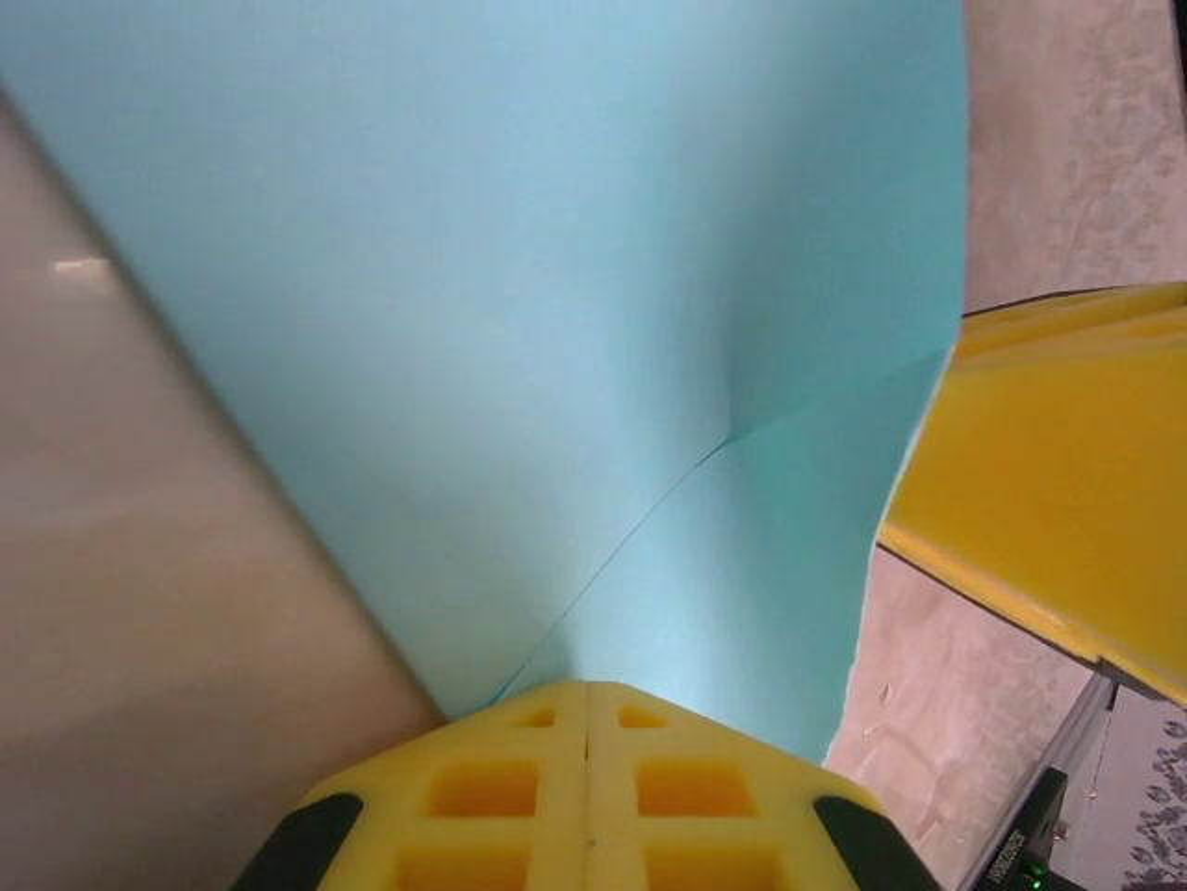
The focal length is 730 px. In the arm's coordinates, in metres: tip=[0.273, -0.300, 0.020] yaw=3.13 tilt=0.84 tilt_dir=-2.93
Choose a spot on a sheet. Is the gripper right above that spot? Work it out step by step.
Sheet: at (559, 279)
Spot straight below the gripper: (555, 699)
Gap right in the picture ≈ 0.001 m
Gap up in the picture ≈ 0.055 m
Picture right, in the arm's axes = (cos(yaw), sin(yaw)) = (cos(3.13), sin(3.13)) = (-1.000, 0.012)
Picture up, in the arm's axes = (-sin(yaw), cos(yaw)) = (-0.012, -1.000)
Move = gap right × picture right + gap up × picture up = 0.001 × (-1.000, 0.012) + 0.055 × (-0.012, -1.000) = (-0.002, -0.055) m
Goal = tip + move = (0.273, -0.300) + (-0.002, -0.055) = (0.271, -0.355) m
Distance to move = √((-0.002)² + (-0.055)²) = 0.055 m
Lined up (within 0.02 m)? 0.055 ≥ 0.02, so no
